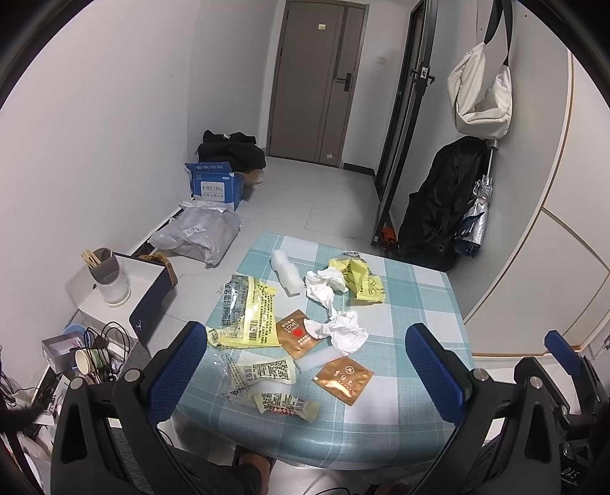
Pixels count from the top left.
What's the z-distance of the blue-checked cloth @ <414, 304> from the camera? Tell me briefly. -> About 41.3 cm.
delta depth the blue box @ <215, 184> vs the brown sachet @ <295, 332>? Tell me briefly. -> Something like 96.1 cm.
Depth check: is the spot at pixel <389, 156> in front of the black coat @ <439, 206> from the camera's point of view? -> No
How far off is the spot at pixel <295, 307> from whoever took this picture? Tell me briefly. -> Roughly 37.6 cm from the viewpoint.
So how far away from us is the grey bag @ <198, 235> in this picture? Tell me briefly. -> 97.2 cm from the camera.
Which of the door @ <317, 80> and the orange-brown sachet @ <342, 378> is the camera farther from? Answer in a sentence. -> That's the door.
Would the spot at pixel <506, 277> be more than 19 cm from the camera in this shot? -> Yes
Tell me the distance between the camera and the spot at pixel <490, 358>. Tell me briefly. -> About 65.7 cm from the camera.
